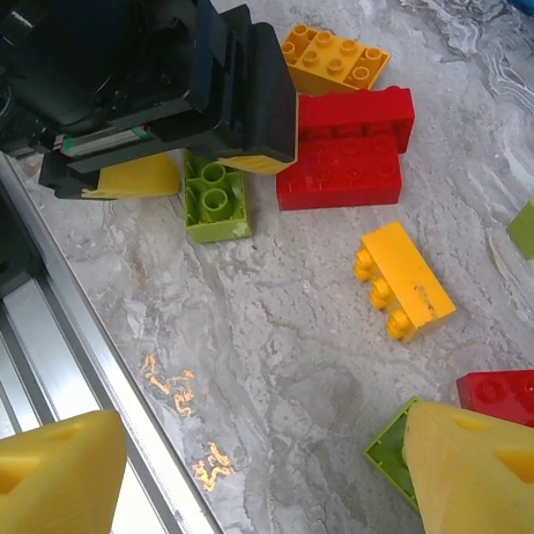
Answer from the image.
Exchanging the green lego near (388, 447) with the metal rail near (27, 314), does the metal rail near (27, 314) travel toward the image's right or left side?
right
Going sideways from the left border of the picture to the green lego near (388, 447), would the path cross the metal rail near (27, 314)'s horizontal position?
yes
